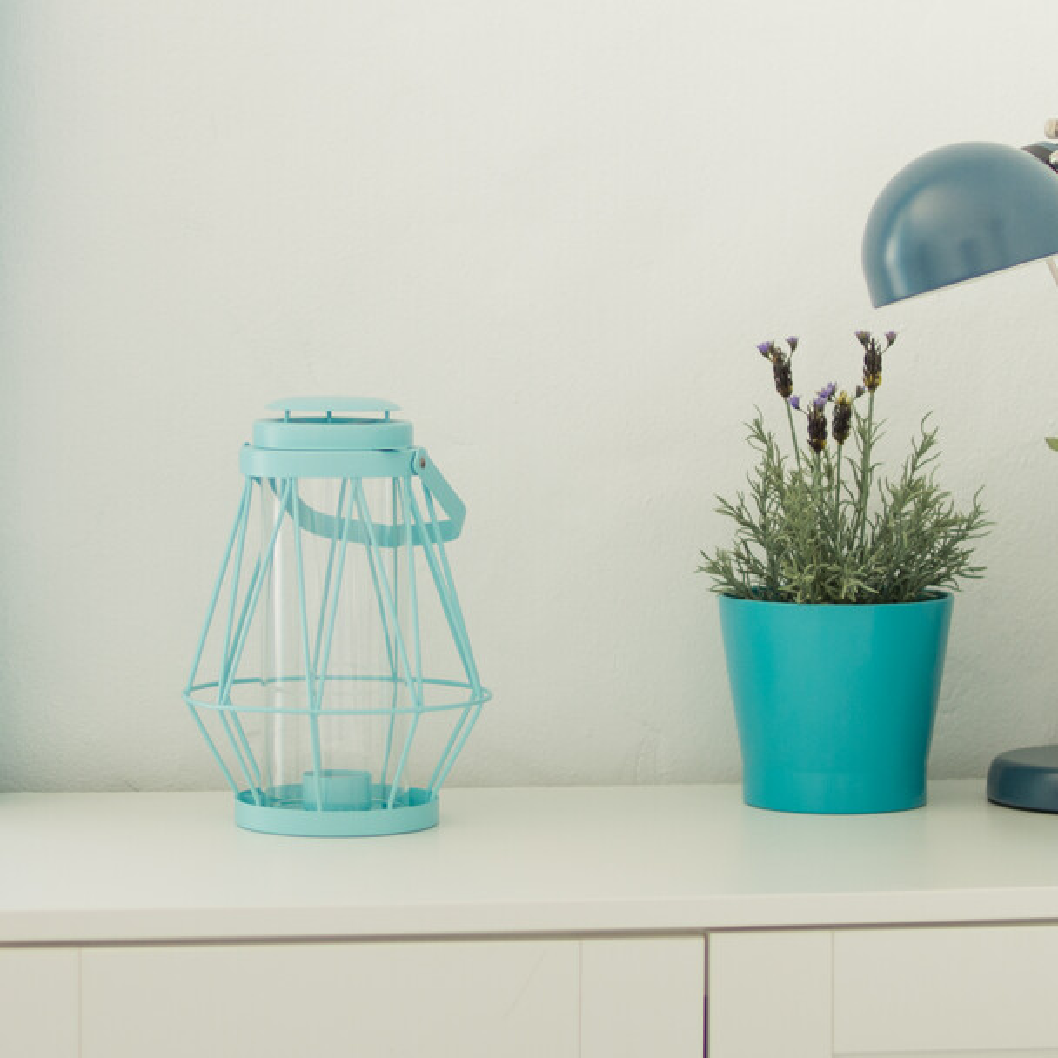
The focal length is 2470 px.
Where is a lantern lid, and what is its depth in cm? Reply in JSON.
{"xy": [333, 425], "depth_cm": 147.4}
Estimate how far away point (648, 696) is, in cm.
164.4
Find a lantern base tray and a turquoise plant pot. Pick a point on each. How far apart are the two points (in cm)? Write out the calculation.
Lantern base tray: pixel (333, 818), depth ≈ 146.3 cm
Turquoise plant pot: pixel (836, 700), depth ≈ 150.8 cm
Offset across the image ≈ 31.1 cm
Depth offset = 150.8 - 146.3 = 4.5 cm
Straight-line distance = √(offset across the image² + depth offset²) = √(31.1² + 4.5²) = 31.4 cm
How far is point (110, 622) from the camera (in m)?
1.607
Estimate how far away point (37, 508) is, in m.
1.599
